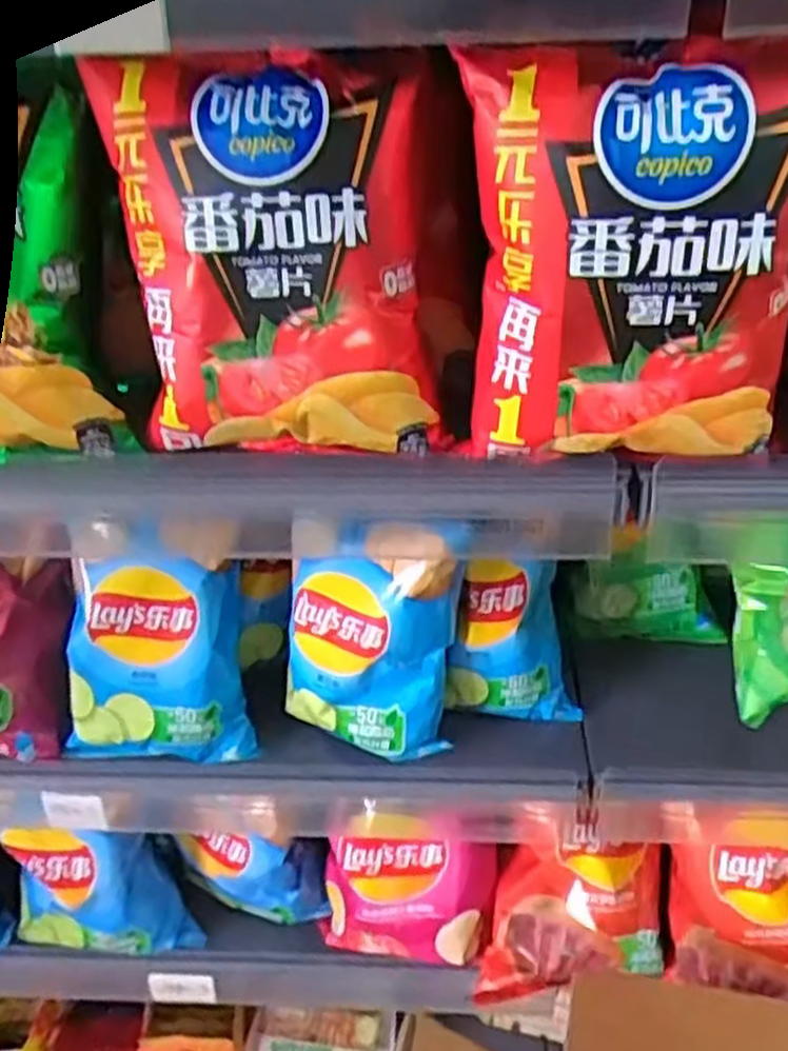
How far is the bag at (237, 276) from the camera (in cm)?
37.1
